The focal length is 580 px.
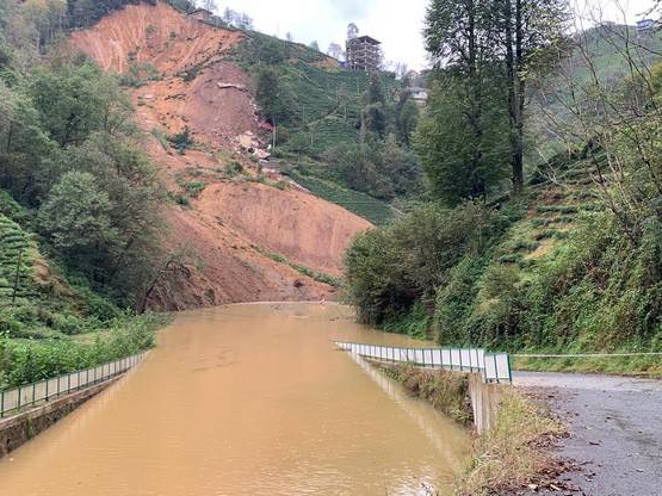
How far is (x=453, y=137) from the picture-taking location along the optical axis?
35.9m

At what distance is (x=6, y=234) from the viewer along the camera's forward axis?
39080 mm

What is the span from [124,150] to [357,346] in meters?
31.3

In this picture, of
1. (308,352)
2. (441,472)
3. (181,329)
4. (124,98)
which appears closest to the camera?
(441,472)

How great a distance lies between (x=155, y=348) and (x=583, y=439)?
26.8 m

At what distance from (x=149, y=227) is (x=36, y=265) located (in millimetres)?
11045

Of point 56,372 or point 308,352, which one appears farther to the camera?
point 308,352

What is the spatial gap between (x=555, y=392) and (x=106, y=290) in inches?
1518

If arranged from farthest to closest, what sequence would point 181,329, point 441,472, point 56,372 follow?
point 181,329
point 56,372
point 441,472

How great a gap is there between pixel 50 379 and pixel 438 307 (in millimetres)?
18896

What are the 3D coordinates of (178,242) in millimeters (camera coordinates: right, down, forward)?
(-16741, -585, 62806)

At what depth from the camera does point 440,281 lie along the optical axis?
1258 inches

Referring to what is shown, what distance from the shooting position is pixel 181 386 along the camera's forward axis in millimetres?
21513

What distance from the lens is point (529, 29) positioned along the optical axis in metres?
32.9

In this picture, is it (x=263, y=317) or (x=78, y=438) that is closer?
(x=78, y=438)

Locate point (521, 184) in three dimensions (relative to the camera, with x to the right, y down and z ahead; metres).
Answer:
(11.44, -3.83, 34.74)

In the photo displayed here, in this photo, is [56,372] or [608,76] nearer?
[56,372]

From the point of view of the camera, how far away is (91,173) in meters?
44.5

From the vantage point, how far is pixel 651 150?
17.8 meters

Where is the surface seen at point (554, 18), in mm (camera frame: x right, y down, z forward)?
(7472, -7696, 19433)

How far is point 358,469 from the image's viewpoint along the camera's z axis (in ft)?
39.7

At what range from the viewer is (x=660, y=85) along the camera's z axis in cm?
3061

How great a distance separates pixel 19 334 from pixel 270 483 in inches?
874
